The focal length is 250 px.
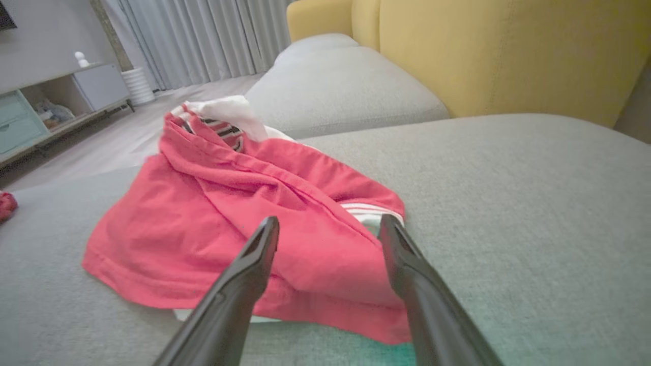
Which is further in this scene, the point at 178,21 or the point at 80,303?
the point at 178,21

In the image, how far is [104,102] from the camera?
7.119ft

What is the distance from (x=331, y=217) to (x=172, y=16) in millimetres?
3986

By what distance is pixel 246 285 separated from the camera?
0.258 feet

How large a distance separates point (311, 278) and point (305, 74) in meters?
0.79

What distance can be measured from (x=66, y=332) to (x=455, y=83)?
2.248 ft

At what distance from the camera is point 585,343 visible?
0.12 meters

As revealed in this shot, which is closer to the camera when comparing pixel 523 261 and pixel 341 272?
pixel 341 272

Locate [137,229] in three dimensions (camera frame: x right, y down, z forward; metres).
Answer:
(-0.133, 0.018, 0.174)

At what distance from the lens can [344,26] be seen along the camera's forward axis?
225.2 cm

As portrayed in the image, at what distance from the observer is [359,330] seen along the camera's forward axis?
0.430 feet

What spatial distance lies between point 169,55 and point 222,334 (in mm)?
4124

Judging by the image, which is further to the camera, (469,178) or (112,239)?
(469,178)

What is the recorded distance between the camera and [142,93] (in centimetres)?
269.5

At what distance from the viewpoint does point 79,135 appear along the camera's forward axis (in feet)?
6.97

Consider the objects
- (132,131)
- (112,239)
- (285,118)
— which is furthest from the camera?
(132,131)

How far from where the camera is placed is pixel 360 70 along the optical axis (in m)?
0.75

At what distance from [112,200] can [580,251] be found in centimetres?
43.5

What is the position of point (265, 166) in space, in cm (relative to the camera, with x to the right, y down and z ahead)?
(-4.8, -2.9, 20.0)

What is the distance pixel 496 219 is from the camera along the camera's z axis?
0.18 m

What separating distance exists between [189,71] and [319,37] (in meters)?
2.11

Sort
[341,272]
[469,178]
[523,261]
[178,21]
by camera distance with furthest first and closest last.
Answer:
1. [178,21]
2. [469,178]
3. [523,261]
4. [341,272]

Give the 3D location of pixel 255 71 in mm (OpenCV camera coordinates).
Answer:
(-925, -1735, 3269)
